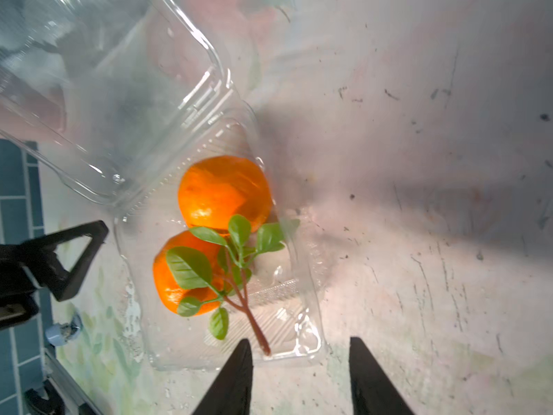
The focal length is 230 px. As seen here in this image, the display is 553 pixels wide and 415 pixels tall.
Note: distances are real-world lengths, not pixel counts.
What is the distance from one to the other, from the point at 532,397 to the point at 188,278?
0.20 meters

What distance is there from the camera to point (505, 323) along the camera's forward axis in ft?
0.37

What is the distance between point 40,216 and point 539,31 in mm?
773

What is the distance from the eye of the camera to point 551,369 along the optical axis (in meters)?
0.10

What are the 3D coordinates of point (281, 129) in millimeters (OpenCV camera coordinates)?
(5, -56, 184)

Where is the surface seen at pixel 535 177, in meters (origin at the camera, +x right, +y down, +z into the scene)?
(0.126, -0.014, 0.104)

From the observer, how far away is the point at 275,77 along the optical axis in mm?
184

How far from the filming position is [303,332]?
7.22 inches

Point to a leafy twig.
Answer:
[246, 308]

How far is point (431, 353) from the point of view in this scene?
0.13 meters

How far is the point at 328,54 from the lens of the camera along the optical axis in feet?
0.52

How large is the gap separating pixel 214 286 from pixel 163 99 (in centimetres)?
20.6

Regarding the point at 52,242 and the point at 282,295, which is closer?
the point at 282,295

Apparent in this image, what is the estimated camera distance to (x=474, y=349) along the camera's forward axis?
121 millimetres

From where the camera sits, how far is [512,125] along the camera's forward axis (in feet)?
0.35

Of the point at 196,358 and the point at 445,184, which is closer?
the point at 445,184

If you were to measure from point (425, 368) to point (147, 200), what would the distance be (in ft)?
1.04

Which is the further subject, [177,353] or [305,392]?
[177,353]
